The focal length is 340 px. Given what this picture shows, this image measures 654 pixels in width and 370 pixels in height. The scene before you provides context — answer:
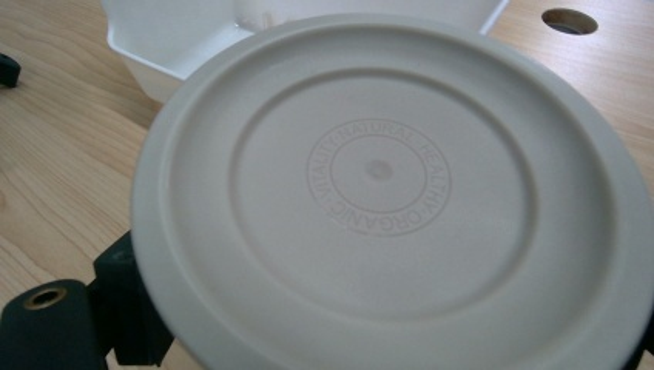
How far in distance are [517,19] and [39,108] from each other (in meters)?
0.419

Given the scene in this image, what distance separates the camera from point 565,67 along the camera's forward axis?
27.4cm

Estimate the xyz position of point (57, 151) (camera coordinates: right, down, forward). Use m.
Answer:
(-0.185, -0.024, 0.230)

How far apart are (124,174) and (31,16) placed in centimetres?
25.9

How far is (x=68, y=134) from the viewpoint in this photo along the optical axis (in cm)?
23.9

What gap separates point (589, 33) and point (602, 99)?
104mm

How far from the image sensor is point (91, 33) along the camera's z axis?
12.44 inches

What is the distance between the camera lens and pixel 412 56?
9.3cm

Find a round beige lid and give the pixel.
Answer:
(386, 201)

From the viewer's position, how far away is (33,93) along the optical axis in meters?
0.266

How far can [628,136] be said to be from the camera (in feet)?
0.753

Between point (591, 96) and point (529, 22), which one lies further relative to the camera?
point (529, 22)

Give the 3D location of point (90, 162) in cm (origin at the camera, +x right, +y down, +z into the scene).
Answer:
(-15.8, -1.6, 22.3)

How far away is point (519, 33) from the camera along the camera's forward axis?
30.4cm

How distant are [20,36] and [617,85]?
52.1 centimetres

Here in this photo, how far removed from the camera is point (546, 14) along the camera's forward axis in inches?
12.82

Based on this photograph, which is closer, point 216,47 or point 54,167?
point 54,167

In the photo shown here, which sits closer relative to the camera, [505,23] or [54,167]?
[54,167]
